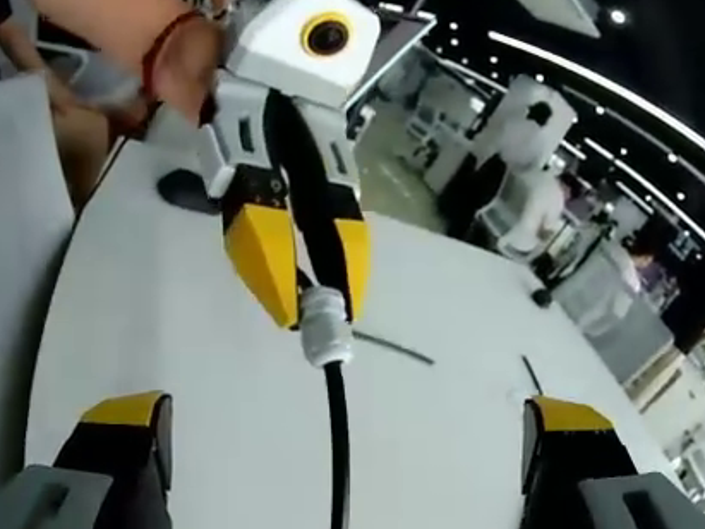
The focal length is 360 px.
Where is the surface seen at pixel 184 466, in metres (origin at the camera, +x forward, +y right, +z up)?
(0.211, -0.117, -0.148)

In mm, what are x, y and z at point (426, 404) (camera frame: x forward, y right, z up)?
(399, 87, -165)

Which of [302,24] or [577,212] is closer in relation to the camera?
[302,24]

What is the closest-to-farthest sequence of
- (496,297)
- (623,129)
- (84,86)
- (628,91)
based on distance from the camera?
(496,297) → (84,86) → (628,91) → (623,129)

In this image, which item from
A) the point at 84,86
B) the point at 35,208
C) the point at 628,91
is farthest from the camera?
the point at 628,91

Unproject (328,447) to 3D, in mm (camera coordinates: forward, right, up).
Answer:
(292, -19, -162)

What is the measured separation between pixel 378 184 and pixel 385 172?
0.52 meters

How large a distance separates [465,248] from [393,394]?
0.62 metres

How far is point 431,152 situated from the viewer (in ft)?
14.58

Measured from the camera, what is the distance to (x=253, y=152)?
163 mm

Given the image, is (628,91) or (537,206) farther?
(628,91)

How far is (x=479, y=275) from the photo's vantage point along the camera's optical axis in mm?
819

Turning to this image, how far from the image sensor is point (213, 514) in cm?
19.5

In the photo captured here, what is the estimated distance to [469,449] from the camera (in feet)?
1.22

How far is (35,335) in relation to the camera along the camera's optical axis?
0.22 meters

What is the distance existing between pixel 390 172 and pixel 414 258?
349.5cm

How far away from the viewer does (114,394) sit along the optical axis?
21.8 cm

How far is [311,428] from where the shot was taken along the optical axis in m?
0.30

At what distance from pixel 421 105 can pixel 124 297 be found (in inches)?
201.16

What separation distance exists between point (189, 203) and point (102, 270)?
0.541 ft

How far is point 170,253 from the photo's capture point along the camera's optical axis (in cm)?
36.0

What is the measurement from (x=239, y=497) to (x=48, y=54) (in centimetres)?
149.7

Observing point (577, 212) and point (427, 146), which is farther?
point (427, 146)
